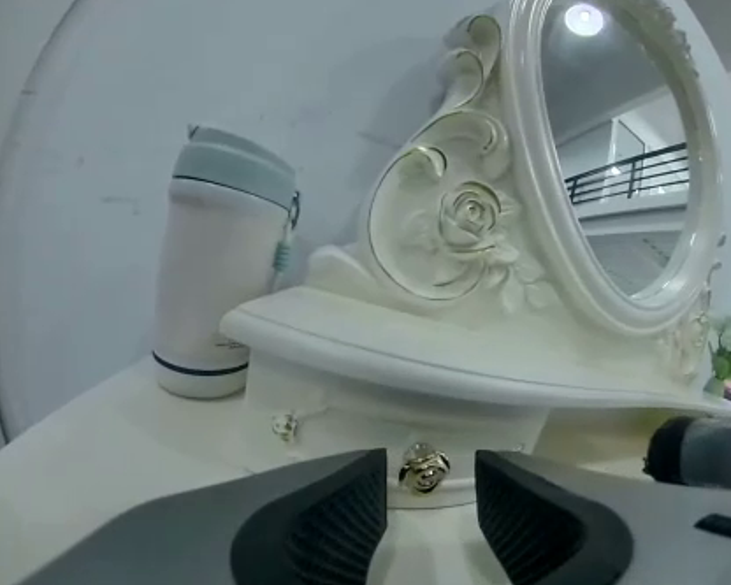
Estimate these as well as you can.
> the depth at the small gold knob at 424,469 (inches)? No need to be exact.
It's about 4 in away.
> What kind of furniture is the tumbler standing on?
A white dressing table
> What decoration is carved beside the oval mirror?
A raised rose with leaves and curling scrolls is carved beside the mirror.
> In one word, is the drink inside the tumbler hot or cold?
Can't tell
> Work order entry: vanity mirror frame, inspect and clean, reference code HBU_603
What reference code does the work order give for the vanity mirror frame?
The reference code given is HBU_603.
